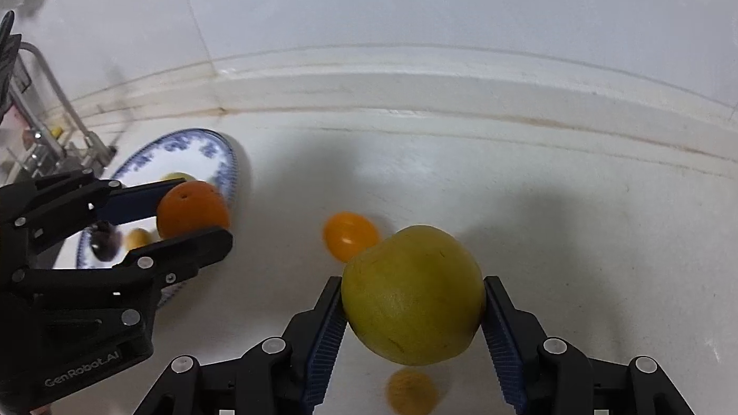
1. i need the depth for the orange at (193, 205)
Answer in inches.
4.9 inches from the camera.
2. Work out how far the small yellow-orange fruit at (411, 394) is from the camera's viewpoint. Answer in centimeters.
13.2 centimeters.
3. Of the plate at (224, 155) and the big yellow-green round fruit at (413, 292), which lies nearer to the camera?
The big yellow-green round fruit, by the look of it.
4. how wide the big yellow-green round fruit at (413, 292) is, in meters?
Close to 0.046 meters.
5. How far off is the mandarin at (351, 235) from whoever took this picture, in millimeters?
About 181 millimeters from the camera.
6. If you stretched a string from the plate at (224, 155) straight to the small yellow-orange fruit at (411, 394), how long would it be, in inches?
Roughly 9.5 inches in a straight line.
